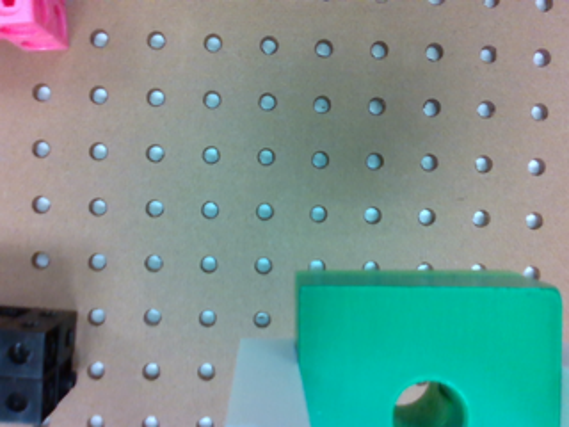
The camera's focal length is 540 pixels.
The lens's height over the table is 25.3 centimetres.
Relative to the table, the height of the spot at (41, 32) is 2.6 centimetres.
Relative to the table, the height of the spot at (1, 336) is 3.8 centimetres.
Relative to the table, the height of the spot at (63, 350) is 1.5 centimetres.
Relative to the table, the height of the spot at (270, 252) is 0.0 centimetres.
